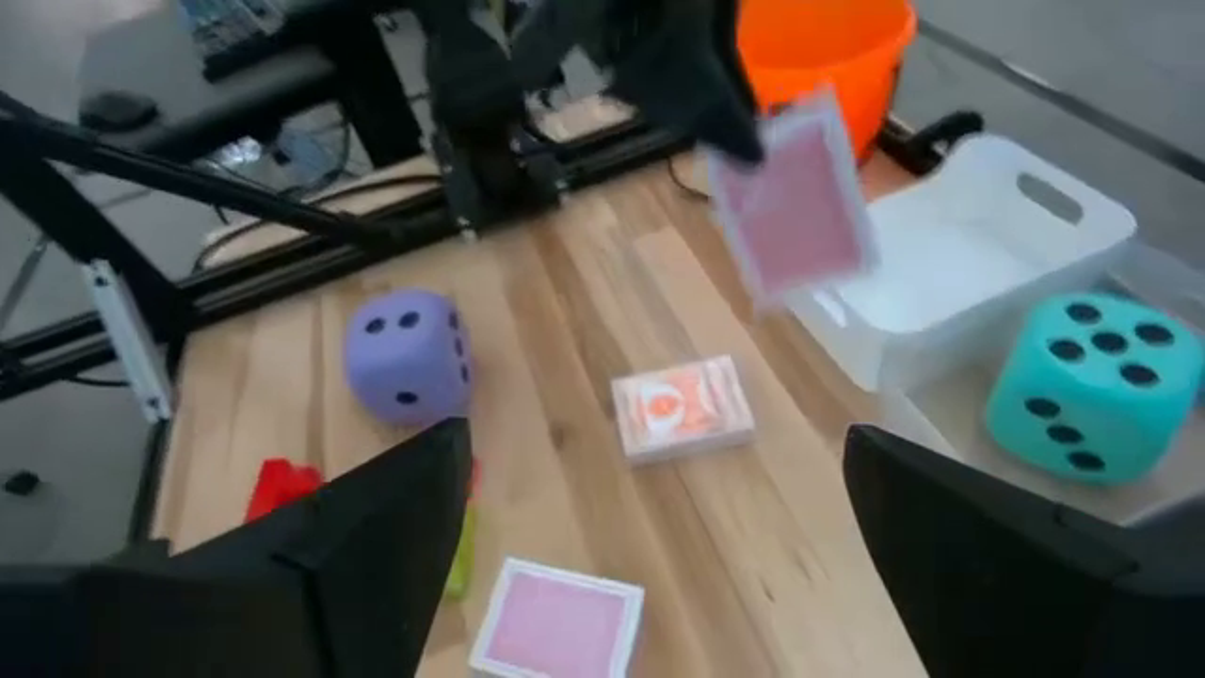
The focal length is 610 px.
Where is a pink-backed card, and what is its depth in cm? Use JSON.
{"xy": [793, 215], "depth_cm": 29.2}
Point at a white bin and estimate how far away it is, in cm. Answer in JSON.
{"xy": [1002, 236], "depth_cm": 48.7}
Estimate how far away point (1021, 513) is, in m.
0.071
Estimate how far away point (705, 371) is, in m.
0.454
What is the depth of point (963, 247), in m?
0.497
